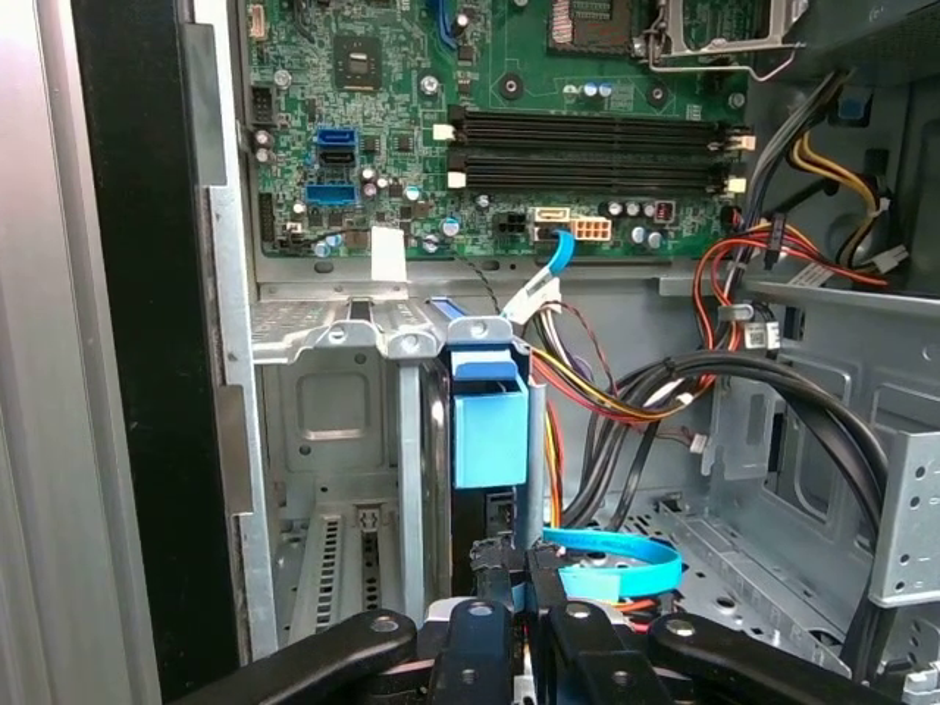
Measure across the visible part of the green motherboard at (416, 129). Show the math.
Physical size: about 22.6 cm
Edge pixels: (253, 129), (718, 129)
Size in the image = 718 - 253 = 465 px
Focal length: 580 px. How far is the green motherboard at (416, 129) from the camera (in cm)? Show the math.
Depth = focal length * physical size / size in the image = 580 * 22.6 / 465 = 28.2 cm
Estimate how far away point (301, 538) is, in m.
0.30
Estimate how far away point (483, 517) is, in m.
0.17
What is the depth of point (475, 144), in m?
0.27
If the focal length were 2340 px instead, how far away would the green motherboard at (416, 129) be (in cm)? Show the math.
Depth = focal length * physical size / size in the image = 2340 * 22.6 / 465 = 113.7 cm
